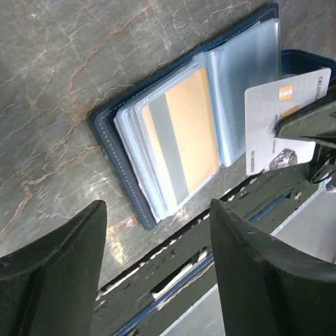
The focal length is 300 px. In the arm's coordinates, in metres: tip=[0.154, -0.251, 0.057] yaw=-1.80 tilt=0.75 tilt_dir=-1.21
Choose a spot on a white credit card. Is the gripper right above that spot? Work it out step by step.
White credit card: pixel (262, 120)
Going straight down, the gripper lands at: (106, 169)
Offset right in the picture ≈ 0.096 m
Offset up in the picture ≈ 0.020 m
Picture right, in the arm's axes = (cos(yaw), sin(yaw)) = (cos(-1.80), sin(-1.80)) = (-0.227, -0.974)
Picture up, in the arm's axes = (-sin(yaw), cos(yaw)) = (0.974, -0.227)
Move = offset right × picture right + offset up × picture up = 0.096 × (-0.227, -0.974) + 0.020 × (0.974, -0.227) = (-0.002, -0.098) m
Target = tip + move = (0.154, -0.251) + (-0.002, -0.098) = (0.152, -0.349) m
Distance to move = √((-0.002)² + (-0.098)²) = 0.098 m
Lined up (within 0.02 m)? 0.098 ≥ 0.02, so no
